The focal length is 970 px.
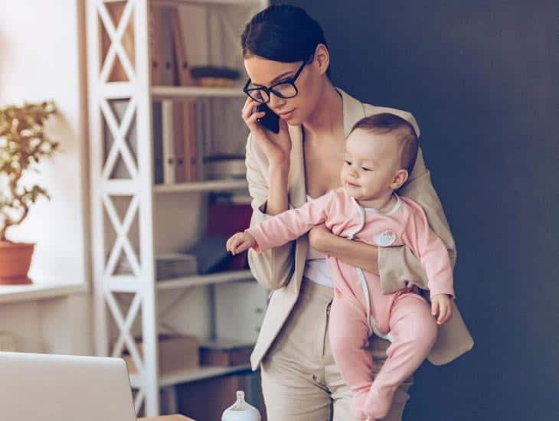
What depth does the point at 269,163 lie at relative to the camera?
239 centimetres

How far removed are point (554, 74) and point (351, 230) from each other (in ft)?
4.54

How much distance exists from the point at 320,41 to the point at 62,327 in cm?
232

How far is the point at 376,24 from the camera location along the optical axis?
3971 millimetres

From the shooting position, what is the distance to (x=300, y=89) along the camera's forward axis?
2268 millimetres

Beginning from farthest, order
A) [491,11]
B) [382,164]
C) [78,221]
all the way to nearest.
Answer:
[78,221] > [491,11] > [382,164]

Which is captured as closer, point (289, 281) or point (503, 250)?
point (289, 281)

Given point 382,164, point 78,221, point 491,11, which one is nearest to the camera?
point 382,164

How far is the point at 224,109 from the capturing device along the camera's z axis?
4.55 meters

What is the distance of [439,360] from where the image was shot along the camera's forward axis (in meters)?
2.37

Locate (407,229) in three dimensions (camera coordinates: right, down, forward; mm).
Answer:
(299, 44, 2268)

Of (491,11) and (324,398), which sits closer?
(324,398)

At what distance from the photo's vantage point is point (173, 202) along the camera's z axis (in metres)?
4.48

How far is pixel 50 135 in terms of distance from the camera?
167 inches

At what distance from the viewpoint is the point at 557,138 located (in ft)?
11.0

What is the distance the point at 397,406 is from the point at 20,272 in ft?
7.29

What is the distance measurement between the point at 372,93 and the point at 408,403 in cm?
128

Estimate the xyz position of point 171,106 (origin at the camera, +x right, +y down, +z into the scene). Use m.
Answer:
(-0.46, -0.44, 4.15)

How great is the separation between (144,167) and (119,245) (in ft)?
1.20

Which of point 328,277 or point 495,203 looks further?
point 495,203

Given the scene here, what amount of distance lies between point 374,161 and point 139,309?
2351 mm

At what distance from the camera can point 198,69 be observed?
429 centimetres

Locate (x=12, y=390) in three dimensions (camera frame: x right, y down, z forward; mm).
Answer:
(-473, 320, 1724)
